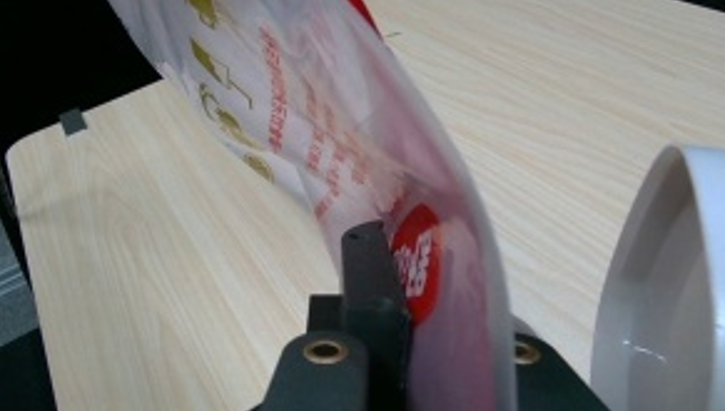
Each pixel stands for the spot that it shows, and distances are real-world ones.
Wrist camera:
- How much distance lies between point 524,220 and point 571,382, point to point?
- 283 millimeters.
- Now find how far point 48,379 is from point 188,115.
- 249 millimeters.
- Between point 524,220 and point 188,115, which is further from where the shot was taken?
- Point 188,115.
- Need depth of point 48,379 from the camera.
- 379 millimeters.
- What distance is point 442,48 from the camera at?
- 518 millimeters.
